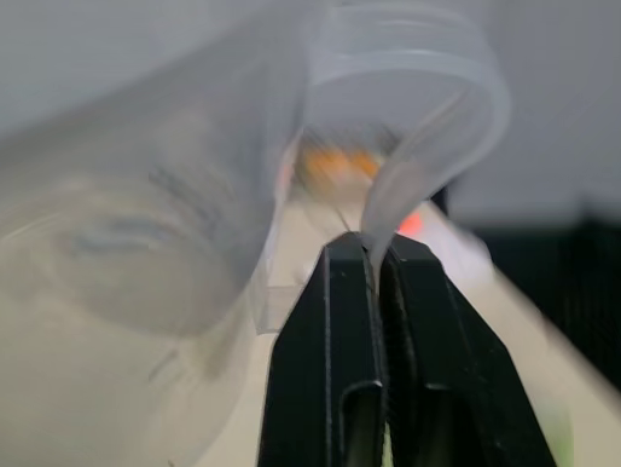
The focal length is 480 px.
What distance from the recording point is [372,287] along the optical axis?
2.92 inches

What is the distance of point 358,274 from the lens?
2.93 inches

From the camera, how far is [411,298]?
0.07 metres

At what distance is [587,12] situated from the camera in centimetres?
82.5

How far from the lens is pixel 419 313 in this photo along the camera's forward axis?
2.71 inches

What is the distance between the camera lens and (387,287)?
0.08m

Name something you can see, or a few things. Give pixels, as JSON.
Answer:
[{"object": "clear plastic cup", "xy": [400, 86]}]

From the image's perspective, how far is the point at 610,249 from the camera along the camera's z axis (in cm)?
88.2
